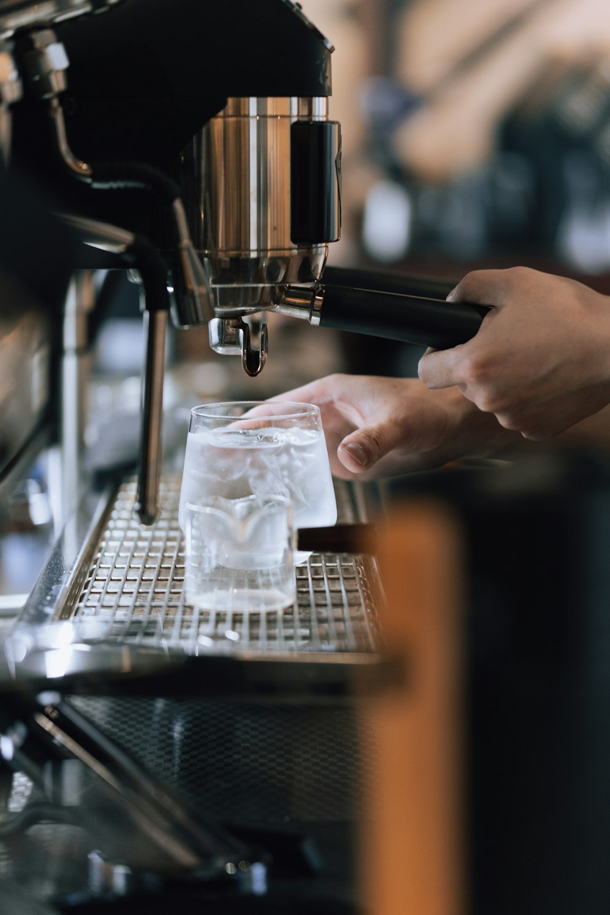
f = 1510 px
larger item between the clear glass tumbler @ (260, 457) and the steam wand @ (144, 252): The steam wand.
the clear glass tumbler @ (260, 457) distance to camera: 33.2 inches.
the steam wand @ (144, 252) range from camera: 29.4 inches.
